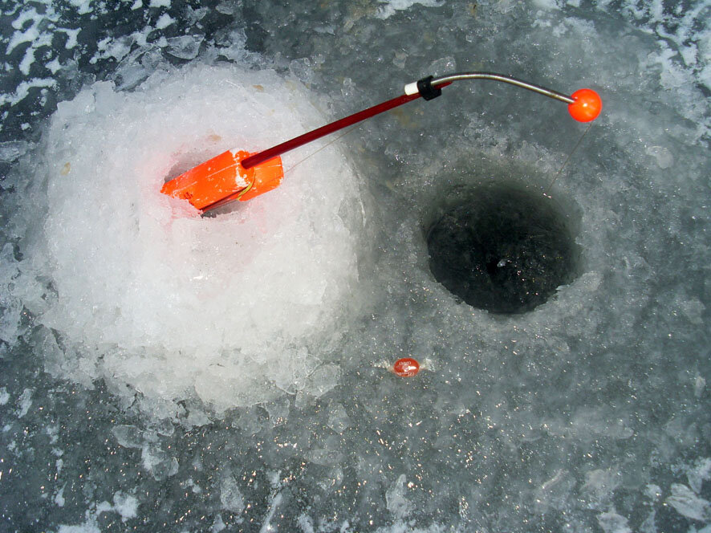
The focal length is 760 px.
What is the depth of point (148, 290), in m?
0.872
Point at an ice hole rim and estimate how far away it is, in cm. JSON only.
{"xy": [495, 255], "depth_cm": 95.0}
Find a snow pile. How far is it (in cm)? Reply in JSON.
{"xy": [183, 259], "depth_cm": 87.4}
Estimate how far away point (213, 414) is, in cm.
88.8
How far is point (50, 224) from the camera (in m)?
0.918
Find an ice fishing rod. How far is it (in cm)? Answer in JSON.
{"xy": [270, 168], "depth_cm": 85.8}
